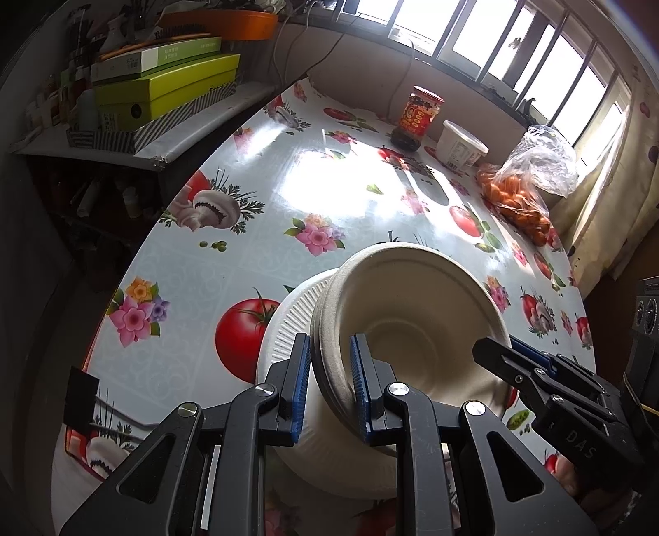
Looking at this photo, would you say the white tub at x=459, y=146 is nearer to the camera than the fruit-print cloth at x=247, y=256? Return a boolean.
False
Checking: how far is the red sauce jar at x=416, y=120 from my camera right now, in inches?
15.6 inches.
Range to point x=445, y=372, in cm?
That's 15.9 centimetres.
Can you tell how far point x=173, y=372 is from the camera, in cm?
Maybe 14.1 centimetres.
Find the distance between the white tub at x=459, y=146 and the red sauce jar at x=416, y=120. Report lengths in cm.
11.4 centimetres or so.
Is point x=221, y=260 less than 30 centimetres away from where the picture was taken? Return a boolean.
True
